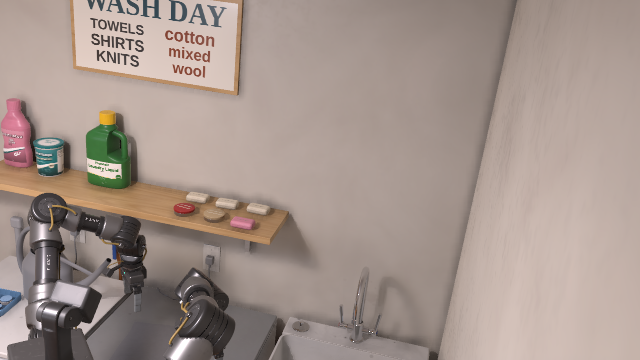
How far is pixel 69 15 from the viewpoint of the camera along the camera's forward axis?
2.161m

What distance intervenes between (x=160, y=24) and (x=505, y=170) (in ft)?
4.339

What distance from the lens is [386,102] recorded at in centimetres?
201.3

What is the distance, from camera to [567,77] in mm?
890

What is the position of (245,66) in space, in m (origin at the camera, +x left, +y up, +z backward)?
(0.261, 0.398, -2.080)

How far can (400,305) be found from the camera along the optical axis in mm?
2274

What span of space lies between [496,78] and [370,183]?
0.560 metres

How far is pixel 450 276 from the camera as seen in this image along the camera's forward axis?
2.185 m

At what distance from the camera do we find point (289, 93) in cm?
207.8

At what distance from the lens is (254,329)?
2.279 meters

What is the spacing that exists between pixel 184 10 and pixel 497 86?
1086 mm

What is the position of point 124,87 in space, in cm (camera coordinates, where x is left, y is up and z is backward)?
(73.0, 34.5, -221.3)

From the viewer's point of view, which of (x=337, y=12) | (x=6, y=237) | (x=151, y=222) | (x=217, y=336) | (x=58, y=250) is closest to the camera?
(x=217, y=336)

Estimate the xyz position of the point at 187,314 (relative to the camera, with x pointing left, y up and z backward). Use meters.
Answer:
(0.295, -0.299, -1.318)

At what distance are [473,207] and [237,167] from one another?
869mm

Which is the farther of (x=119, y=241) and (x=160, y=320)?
(x=160, y=320)

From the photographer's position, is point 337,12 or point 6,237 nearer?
point 337,12

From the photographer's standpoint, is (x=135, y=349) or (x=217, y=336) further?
(x=135, y=349)

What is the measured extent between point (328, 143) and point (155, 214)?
2.175 ft

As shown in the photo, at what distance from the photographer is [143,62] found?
2.145 m

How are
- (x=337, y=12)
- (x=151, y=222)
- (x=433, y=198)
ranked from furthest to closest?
(x=151, y=222) → (x=433, y=198) → (x=337, y=12)

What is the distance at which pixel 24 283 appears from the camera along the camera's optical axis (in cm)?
227.6

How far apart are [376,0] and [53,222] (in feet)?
3.922
